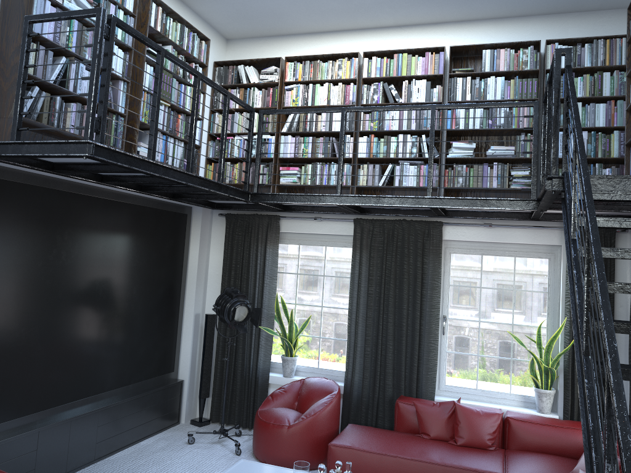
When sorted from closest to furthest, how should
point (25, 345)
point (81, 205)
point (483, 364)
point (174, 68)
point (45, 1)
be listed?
point (45, 1) < point (25, 345) < point (81, 205) < point (174, 68) < point (483, 364)

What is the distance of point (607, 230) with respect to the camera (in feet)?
16.6

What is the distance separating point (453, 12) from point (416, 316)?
3.13m

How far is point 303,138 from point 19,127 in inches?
120

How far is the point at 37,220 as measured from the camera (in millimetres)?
4223

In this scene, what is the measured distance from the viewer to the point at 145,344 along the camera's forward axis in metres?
5.55

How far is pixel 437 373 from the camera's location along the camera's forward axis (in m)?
5.63

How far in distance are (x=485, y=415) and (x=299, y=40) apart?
4456mm

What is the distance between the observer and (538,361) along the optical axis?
5.17m

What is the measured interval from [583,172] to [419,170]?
117 inches

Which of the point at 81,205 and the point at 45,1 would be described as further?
the point at 81,205

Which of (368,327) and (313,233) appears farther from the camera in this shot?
(313,233)

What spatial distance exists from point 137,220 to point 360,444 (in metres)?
2.95

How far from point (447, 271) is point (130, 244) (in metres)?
3.21

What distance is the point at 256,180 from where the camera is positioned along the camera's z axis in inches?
211

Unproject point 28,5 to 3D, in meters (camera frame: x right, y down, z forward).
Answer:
(-1.90, -1.39, 3.63)

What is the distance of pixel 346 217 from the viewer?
5.99m

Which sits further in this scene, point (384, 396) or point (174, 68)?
point (384, 396)

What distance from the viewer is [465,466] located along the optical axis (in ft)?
14.3

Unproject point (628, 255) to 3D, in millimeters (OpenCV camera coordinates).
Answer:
(1600, 211, 2794)

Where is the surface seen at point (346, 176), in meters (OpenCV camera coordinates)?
(0.32, -0.40, 5.76)

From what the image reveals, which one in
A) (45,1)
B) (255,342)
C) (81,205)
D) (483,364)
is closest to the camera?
(45,1)

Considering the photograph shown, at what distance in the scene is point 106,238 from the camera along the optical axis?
4.96 metres
